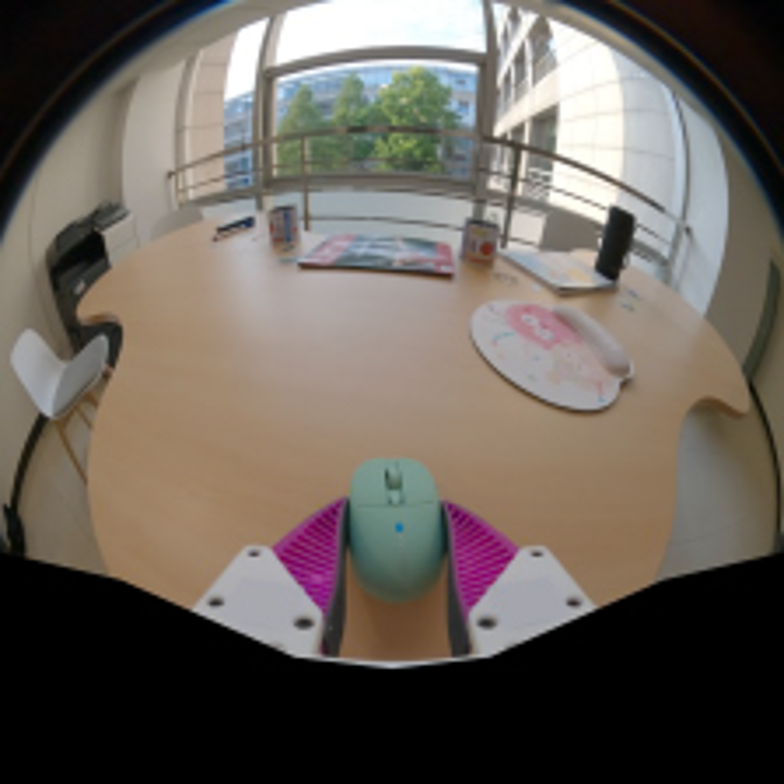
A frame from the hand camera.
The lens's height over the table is 20.7 cm.
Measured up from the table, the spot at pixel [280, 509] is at 0.0 cm.
